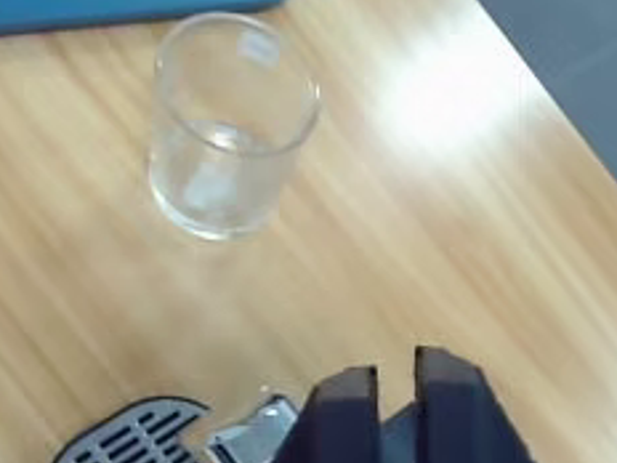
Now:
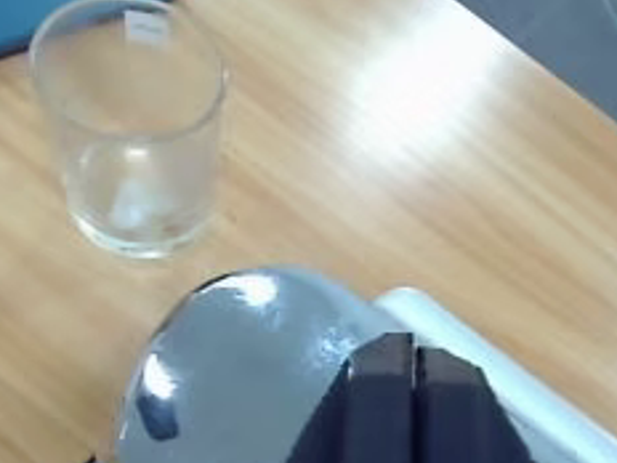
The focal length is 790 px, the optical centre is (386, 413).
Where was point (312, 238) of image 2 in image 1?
[350, 252]
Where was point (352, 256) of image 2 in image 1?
[381, 277]
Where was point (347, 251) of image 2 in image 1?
[377, 271]
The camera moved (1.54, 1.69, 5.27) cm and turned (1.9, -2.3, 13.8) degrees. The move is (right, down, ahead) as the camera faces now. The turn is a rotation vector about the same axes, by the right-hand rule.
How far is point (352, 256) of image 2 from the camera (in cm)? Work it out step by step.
Match in image 1: (381, 277)
Lens distortion: small
Corrected for the turn = (381, 277) rotated by (-1.9, 2.3, -13.8) degrees = (383, 305)
Parallax in y = 305 - 256 = 49 px
Pixels from centre = 305 - 413 = -108 px
Depth = (focal length * move down - pixels from centre * move ahead) / parallax = (790 * 1.69 - (-108) * 5.27) / 49 = (1335.1 - (-569.16)) / 49 = 1904.26 / 49 = 38.9 cm
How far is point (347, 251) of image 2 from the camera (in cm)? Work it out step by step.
Match in image 1: (377, 271)
Lens distortion: small
Corrected for the turn = (377, 271) rotated by (-1.9, 2.3, -13.8) degrees = (378, 300)
Parallax in y = 300 - 251 = 49 px
Pixels from centre = 300 - 413 = -113 px
Depth = (focal length * move down - pixels from centre * move ahead) / parallax = (790 * 1.69 - (-113) * 5.27) / 49 = (1335.1 - (-595.51)) / 49 = 1930.61 / 49 = 39.4 cm
